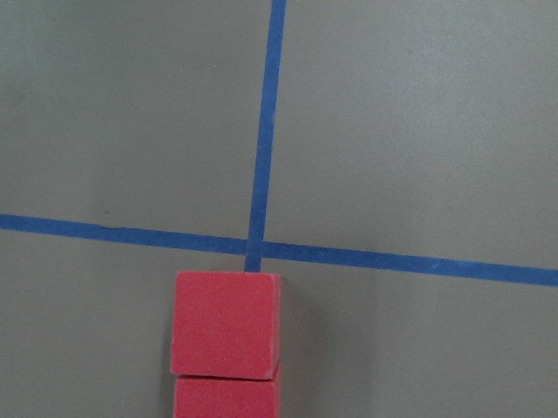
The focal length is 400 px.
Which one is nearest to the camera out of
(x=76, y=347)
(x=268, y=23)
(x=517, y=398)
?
(x=517, y=398)

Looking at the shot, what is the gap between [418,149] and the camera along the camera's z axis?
0.252 meters

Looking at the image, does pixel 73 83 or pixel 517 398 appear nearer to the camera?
pixel 517 398

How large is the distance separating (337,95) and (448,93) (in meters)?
0.070

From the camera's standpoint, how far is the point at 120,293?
9.95 inches

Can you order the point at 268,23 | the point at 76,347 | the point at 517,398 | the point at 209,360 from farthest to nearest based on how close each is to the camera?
1. the point at 268,23
2. the point at 76,347
3. the point at 517,398
4. the point at 209,360

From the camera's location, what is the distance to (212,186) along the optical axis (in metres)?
0.259

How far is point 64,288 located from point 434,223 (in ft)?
0.772

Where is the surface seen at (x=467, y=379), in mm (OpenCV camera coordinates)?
(108, 98, 229)

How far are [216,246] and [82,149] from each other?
114 mm

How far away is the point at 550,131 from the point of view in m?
0.247

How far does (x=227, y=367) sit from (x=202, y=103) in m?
0.168

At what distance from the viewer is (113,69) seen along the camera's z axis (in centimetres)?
27.9

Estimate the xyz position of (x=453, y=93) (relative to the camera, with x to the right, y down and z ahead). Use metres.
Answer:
(0.111, -0.073, 0.256)

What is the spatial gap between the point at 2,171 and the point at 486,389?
0.335 m

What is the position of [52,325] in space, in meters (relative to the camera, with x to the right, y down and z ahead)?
(-0.143, 0.074, 0.253)

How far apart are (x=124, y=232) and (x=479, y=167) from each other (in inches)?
8.93

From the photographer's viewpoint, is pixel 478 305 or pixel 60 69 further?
pixel 60 69

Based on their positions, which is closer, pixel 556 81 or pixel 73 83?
pixel 556 81

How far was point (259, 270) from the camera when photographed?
0.814 ft

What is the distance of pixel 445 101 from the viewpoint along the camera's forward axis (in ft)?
0.840

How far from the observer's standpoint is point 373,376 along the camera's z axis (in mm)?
233

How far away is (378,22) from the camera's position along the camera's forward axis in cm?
26.9
